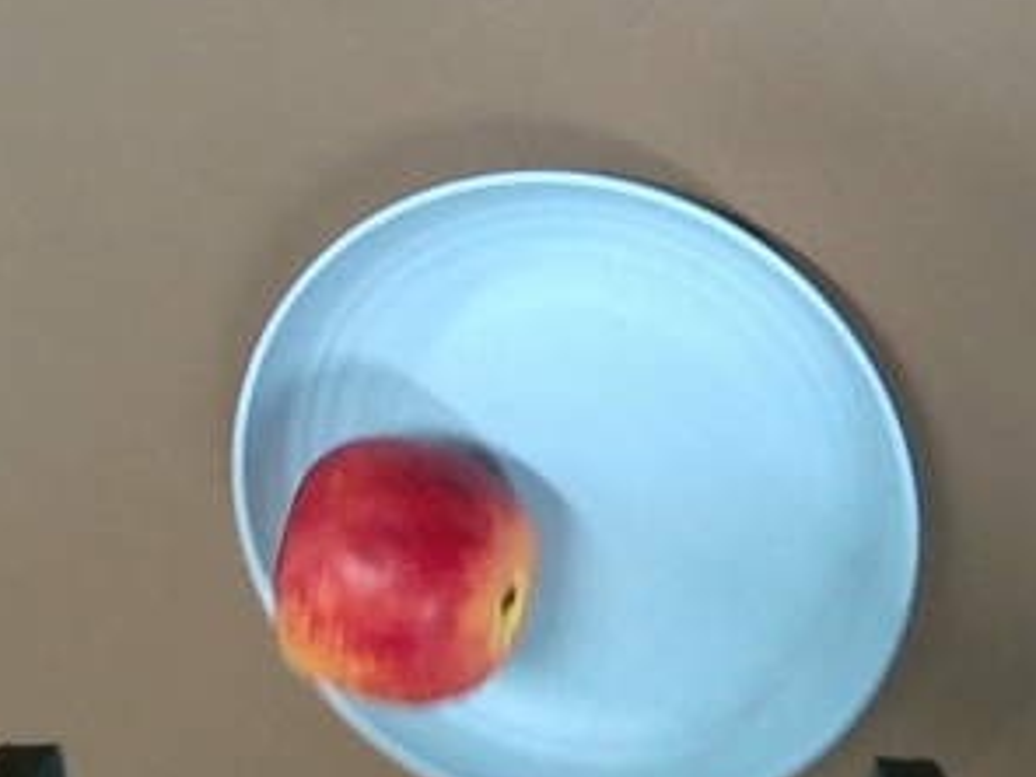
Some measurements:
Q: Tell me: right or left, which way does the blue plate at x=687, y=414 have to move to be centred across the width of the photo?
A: left
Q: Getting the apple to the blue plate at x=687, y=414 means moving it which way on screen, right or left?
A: right
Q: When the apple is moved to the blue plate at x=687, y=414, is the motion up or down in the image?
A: up
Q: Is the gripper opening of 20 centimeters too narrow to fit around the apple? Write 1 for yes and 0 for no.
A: 0
